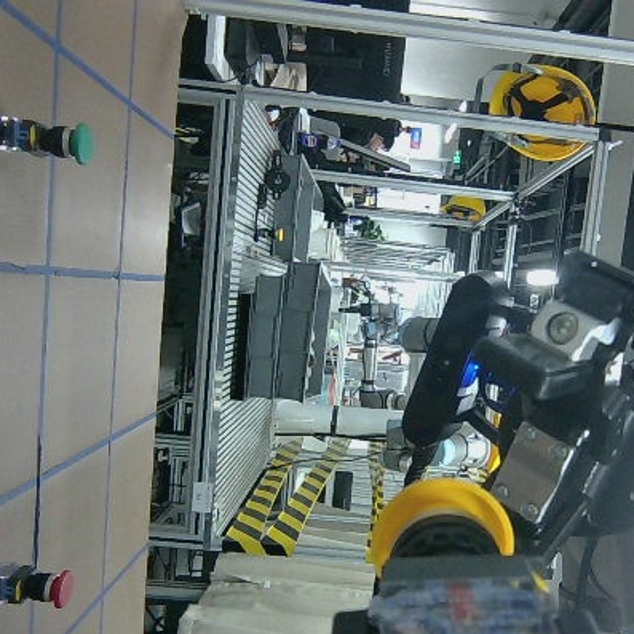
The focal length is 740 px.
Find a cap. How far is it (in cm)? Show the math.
Position in the image: (80, 144)
Edge pixels: (80, 123), (80, 163)
Span in pixels = 163 - 123 = 40 px
Real span ≈ 3.6 cm
Depth = focal length × real span / span in pixels = 740 × 3.6 / 40 = 66.6 cm
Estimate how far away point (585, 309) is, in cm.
21.7
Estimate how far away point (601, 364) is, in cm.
22.4
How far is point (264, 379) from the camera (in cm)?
213.6
